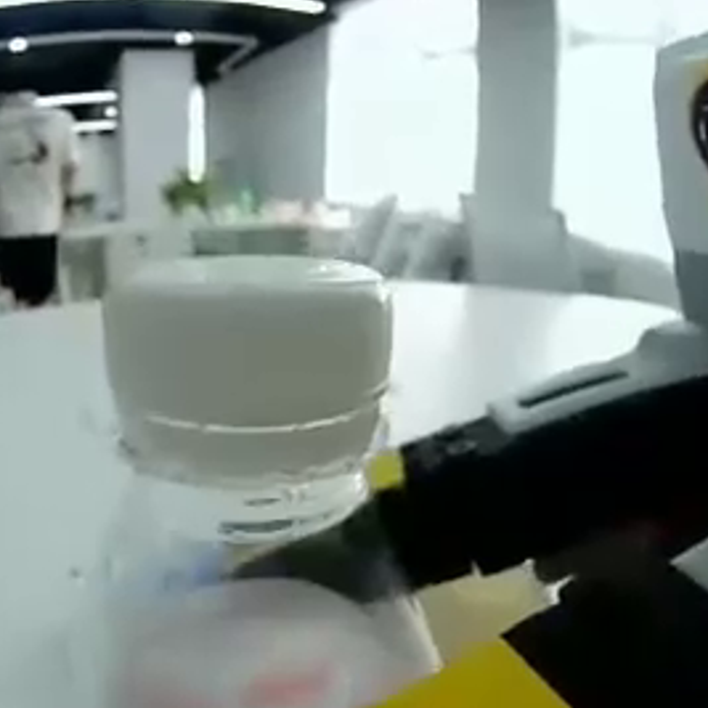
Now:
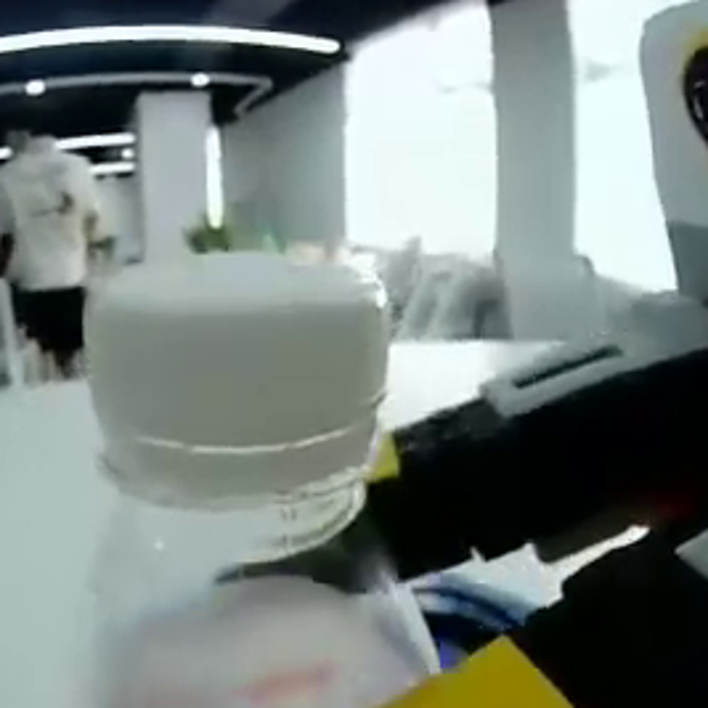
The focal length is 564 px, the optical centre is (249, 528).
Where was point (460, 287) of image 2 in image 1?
[432, 242]
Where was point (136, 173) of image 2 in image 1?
[118, 130]
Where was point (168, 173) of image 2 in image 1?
[149, 130]
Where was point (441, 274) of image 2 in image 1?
[411, 226]
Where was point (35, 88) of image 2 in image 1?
[18, 46]
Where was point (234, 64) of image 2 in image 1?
[219, 24]
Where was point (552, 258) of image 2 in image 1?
[528, 216]
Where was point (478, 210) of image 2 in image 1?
[456, 172]
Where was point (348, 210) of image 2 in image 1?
[327, 169]
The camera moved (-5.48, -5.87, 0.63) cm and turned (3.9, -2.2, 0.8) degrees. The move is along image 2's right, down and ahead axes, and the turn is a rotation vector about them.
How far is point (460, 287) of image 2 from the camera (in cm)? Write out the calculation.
Same point in image 1: (432, 242)
Lens distortion: too large to triangulate
Depth by eye ≈ 218.1 cm
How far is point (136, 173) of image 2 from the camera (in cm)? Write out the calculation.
Same point in image 1: (118, 130)
Lens distortion: too large to triangulate
Depth by eye ≈ 459.5 cm
